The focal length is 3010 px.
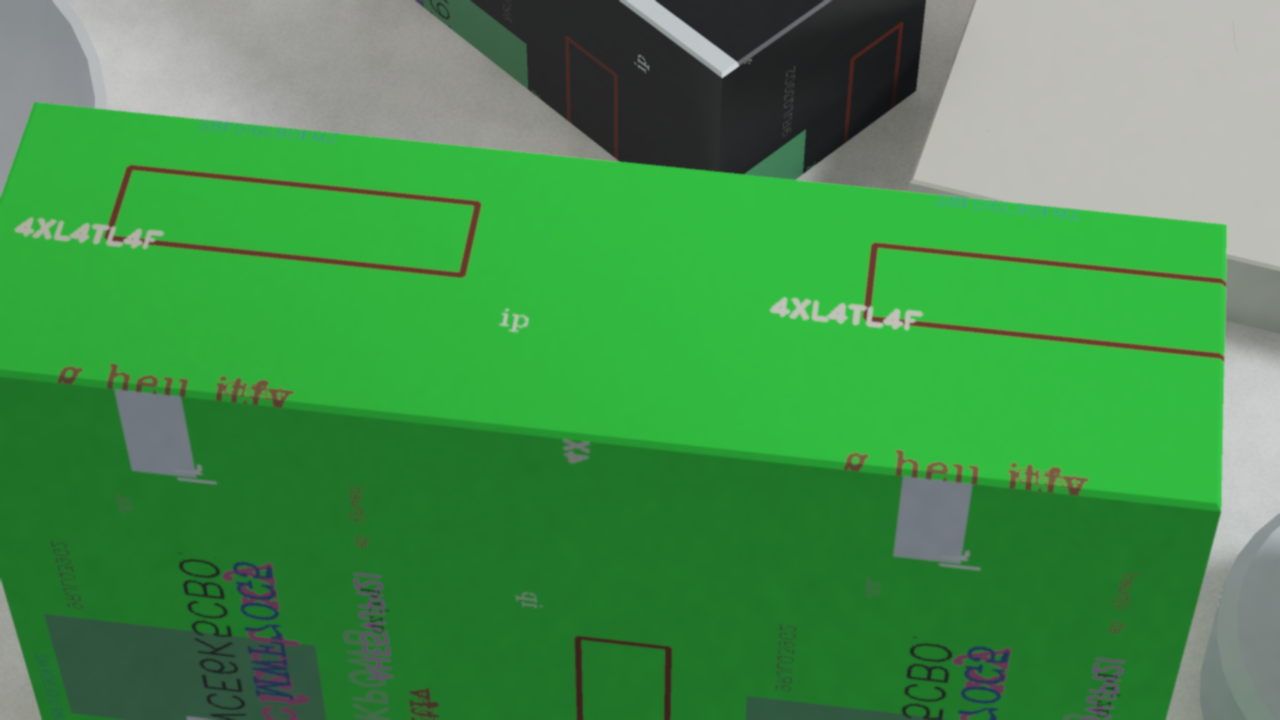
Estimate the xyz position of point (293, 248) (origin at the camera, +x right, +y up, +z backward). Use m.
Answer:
(-0.053, 0.017, -0.464)

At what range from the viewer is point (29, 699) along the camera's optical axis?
2.385 ft

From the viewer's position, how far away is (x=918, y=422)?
44.4 cm

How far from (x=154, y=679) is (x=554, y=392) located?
0.354 feet

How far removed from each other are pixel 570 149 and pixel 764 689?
368mm

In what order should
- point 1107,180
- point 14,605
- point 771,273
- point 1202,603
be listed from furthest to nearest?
point 1107,180 > point 1202,603 > point 14,605 > point 771,273

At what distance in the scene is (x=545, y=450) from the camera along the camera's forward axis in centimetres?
44.5

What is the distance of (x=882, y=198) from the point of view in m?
0.47

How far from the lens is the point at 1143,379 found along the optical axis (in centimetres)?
44.9

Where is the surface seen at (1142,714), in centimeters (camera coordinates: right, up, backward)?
(8.0, -5.6, -48.0)

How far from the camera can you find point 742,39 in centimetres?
77.5

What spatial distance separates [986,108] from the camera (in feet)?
2.67

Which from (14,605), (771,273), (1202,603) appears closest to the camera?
(771,273)

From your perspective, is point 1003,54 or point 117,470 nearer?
point 117,470

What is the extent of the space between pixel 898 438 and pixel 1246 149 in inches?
15.28

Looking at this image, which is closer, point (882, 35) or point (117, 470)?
point (117, 470)

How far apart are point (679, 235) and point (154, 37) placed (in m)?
0.43

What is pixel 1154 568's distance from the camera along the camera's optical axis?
448mm

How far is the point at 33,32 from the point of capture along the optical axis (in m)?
0.81

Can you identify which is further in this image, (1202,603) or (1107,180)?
(1107,180)

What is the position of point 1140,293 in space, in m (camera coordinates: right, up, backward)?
(0.076, 0.010, -0.459)

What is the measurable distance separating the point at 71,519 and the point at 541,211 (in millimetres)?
89

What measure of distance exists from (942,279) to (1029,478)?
0.128 feet
